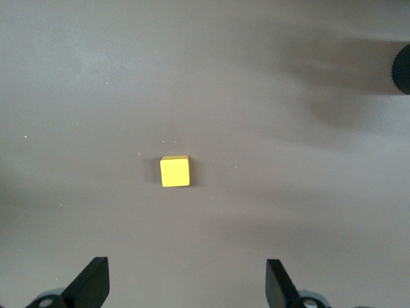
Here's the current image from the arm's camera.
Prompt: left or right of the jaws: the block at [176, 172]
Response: left

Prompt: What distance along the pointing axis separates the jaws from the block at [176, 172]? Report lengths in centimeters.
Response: 32.3 centimeters

